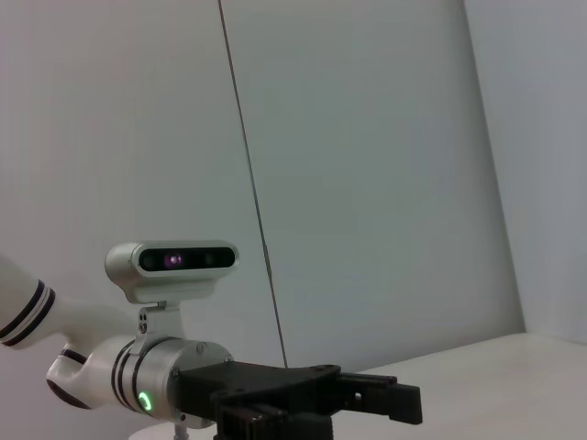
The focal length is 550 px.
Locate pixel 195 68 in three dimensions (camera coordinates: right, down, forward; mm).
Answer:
(-142, -211, 766)

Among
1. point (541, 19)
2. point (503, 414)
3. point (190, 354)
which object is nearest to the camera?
point (190, 354)

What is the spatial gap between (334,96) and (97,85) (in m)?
0.324

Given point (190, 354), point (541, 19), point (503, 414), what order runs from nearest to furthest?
point (190, 354), point (503, 414), point (541, 19)

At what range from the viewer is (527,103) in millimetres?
747

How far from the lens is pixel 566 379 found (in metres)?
0.645

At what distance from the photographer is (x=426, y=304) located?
83.5cm

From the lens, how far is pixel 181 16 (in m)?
0.763

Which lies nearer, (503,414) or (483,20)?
(503,414)

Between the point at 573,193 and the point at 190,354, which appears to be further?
the point at 573,193

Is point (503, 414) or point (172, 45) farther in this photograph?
point (172, 45)

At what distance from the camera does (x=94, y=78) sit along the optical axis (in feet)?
2.423

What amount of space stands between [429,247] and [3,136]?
1.984ft

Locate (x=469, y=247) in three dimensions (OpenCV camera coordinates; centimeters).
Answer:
(25.8, 3.9, 85.0)

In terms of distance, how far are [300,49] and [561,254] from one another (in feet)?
1.489

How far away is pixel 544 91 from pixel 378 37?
0.246 meters

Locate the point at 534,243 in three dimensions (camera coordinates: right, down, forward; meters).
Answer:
(0.332, 0.031, 0.792)

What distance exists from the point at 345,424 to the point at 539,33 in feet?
1.745

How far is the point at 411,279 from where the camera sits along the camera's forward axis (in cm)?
83.0

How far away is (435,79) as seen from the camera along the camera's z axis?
2.752 ft

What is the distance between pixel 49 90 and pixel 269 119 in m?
0.288

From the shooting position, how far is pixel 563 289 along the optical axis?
752 millimetres

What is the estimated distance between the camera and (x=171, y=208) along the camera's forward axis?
2.481 feet
